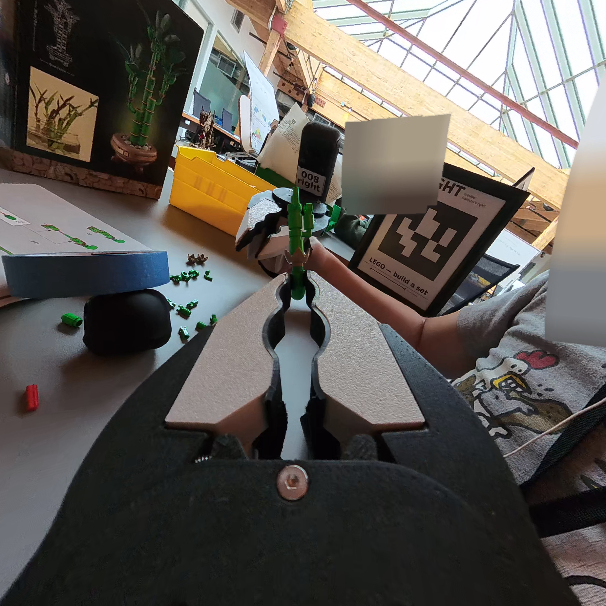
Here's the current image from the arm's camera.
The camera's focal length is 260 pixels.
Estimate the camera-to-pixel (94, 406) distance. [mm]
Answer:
159 mm
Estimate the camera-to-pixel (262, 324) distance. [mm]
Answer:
96 mm
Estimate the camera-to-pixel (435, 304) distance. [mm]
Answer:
589 mm
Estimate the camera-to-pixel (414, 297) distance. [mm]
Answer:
621 mm
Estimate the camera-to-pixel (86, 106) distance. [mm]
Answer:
330 mm
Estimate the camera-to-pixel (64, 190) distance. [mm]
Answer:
345 mm
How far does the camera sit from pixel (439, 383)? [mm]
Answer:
75 mm
